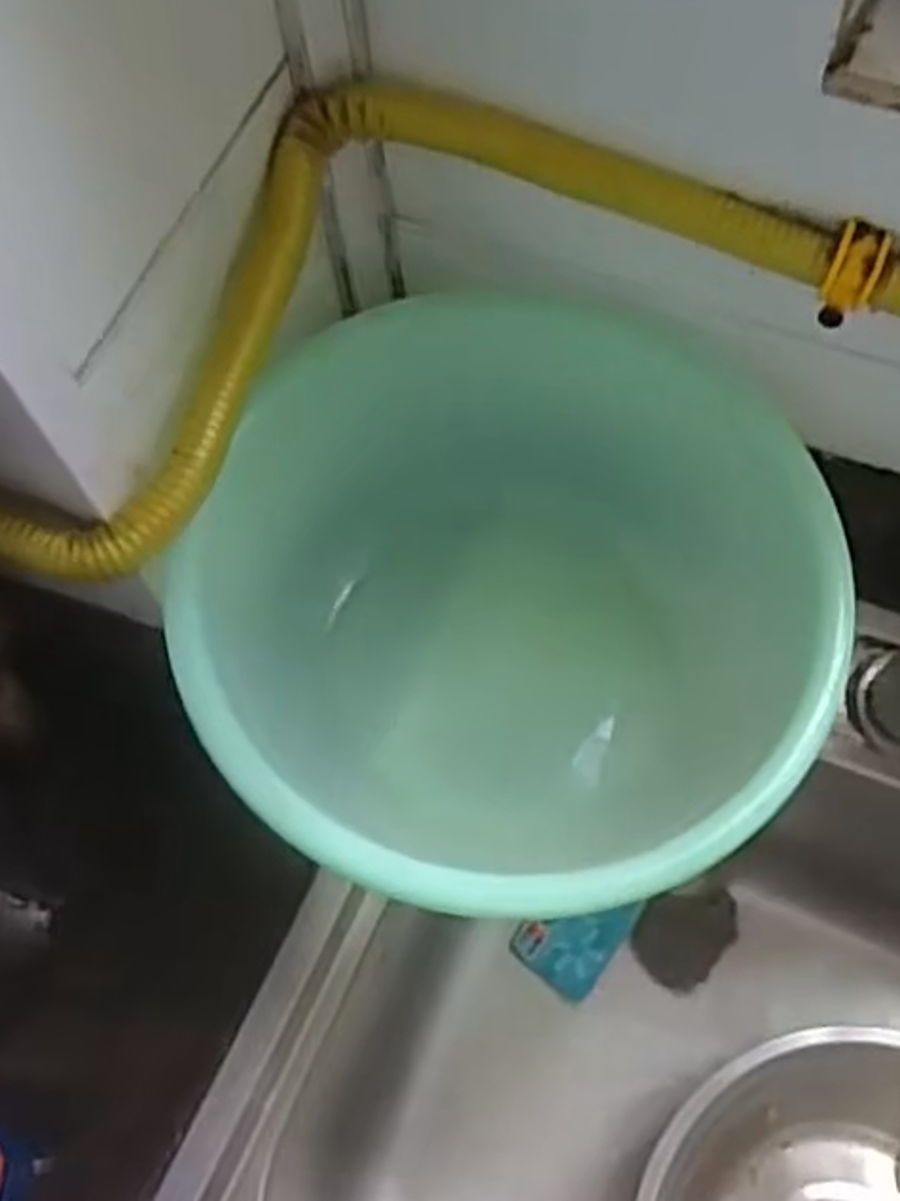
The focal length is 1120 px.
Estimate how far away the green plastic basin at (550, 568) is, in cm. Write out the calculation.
Opposite edges: (163, 607), (855, 607)
Real span ≈ 30.2 cm
Apparent span = 855 - 163 = 692 px
Distance = focal length * real span / apparent span = 1120 * 30.2 / 692 = 48.9 cm
